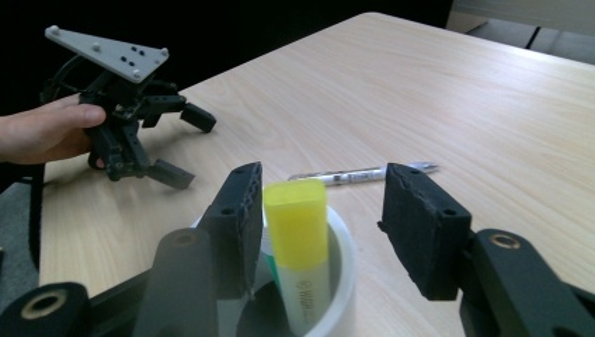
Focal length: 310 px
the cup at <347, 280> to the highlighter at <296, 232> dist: 4 cm
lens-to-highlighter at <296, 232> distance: 10 cm
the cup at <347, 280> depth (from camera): 12 cm
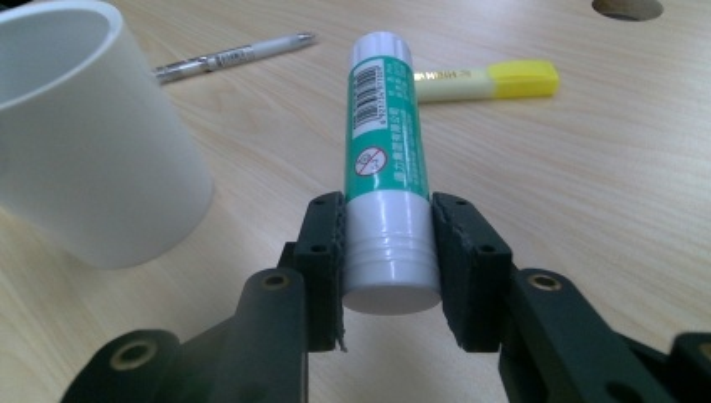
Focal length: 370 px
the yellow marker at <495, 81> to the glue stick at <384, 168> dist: 17 cm
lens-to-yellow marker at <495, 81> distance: 23 cm
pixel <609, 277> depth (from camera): 16 cm
